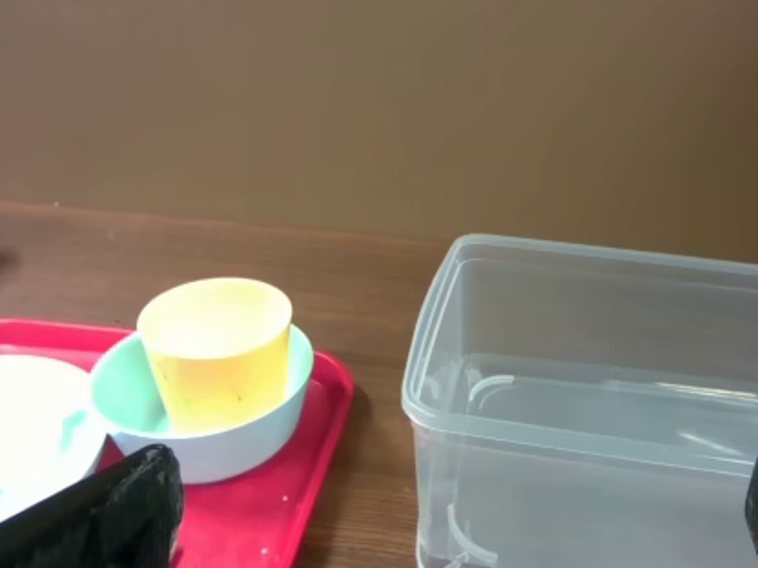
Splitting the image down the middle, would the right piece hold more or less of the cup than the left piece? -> less
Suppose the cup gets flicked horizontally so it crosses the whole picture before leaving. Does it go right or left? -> right
